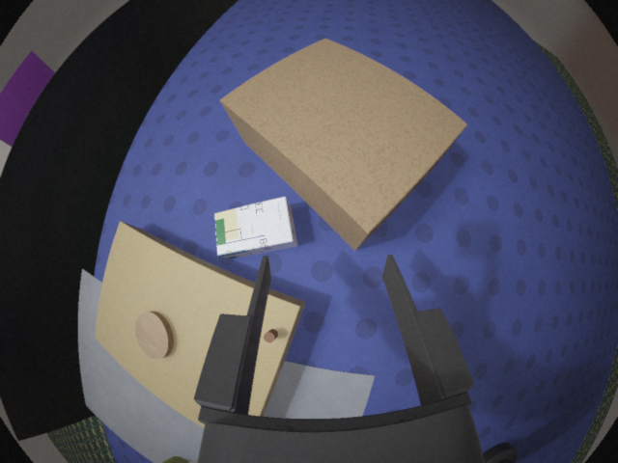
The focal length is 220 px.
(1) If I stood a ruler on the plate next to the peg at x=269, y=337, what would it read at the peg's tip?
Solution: 1.1 centimeters
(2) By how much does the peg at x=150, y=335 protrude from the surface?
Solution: 0.8 centimeters
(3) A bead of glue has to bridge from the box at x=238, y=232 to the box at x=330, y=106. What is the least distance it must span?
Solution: 1.3 centimeters
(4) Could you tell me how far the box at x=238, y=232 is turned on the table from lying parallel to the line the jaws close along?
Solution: 10°
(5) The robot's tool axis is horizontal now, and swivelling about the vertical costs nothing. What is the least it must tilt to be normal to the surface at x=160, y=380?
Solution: 90°
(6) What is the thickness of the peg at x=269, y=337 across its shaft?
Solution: 0.8 centimeters
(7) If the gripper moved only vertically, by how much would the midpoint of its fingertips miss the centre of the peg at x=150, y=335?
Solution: 16.4 centimeters
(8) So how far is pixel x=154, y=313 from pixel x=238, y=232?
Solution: 10.4 centimeters
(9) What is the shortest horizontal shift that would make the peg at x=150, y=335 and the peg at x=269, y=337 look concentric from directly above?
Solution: 11.3 centimeters
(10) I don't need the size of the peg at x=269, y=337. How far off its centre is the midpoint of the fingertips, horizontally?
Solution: 6.1 centimeters
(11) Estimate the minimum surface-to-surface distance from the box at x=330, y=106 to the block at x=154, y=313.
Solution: 6.0 centimeters
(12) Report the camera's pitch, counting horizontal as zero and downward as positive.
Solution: 76°
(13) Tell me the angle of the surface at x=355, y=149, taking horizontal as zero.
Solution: 0°
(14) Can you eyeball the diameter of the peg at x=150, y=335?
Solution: 4.3 centimeters
